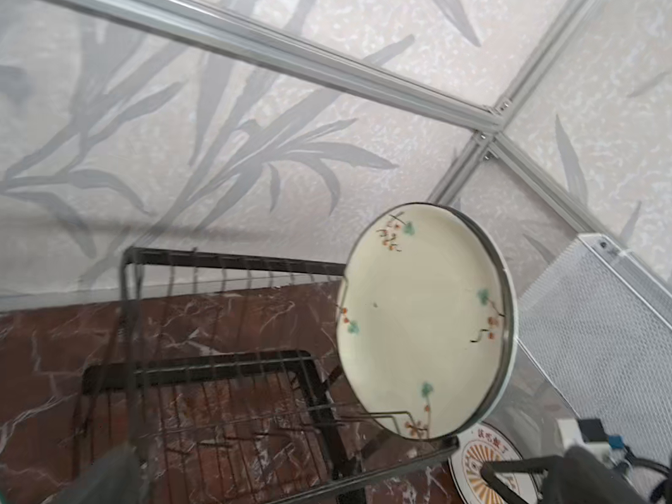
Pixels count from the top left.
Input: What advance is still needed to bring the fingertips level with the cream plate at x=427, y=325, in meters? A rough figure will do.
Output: Around 0.25 m forward.
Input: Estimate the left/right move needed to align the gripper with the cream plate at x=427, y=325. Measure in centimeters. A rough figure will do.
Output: Looks like 7 cm to the right.
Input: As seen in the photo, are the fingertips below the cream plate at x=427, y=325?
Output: Yes.
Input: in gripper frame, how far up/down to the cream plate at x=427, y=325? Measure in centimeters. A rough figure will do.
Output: Move the gripper 16 cm down.
